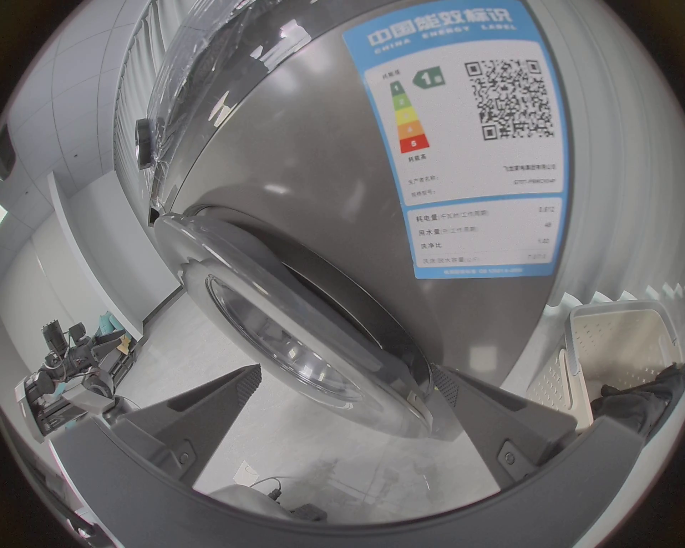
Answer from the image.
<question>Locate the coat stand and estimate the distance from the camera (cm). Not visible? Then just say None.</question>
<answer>None</answer>
<question>What's the distance to the blue energy label at <471, 136> from the camera position? In cm, please. Not visible? Then just say None.</question>
<answer>4.4 cm</answer>
<question>The spot at pixel <326, 189> from the spot at pixel <229, 206>, distance? In cm, please.</question>
<answer>9.2 cm</answer>
<question>For this image, determine the depth of the spot at pixel <234, 150>. In cm, please.</question>
<answer>8.8 cm</answer>
